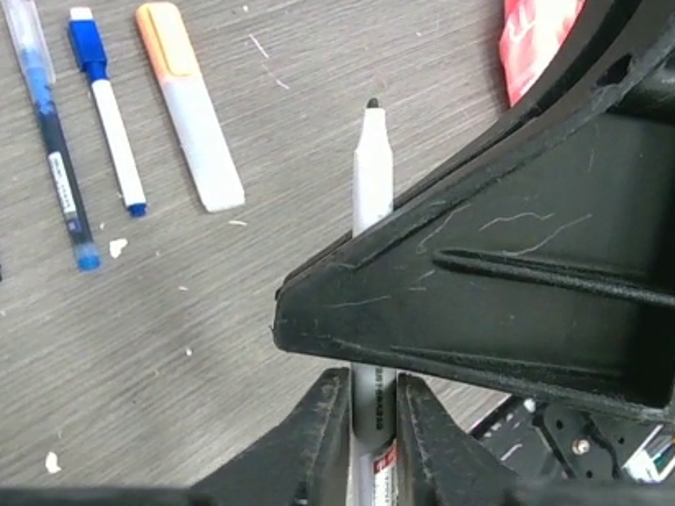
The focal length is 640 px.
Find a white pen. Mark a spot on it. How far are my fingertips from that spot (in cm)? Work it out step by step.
Where the fingertips would meet: at (368, 385), depth ≈ 14.9 cm
White pen: at (86, 35), depth ≈ 32.2 cm
Forward = object depth - fingertip depth = 32.2 - 14.9 = 17.3 cm
Right of the fingertips ≈ -14.6 cm
Down from the fingertips ≈ -15.7 cm
Total distance = √(forward² + right² + down²) = √(17.3² + (-14.6)² + (-15.7)²) = 27.5 cm
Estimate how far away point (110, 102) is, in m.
0.324
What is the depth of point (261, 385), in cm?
34.0
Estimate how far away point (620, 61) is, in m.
0.116
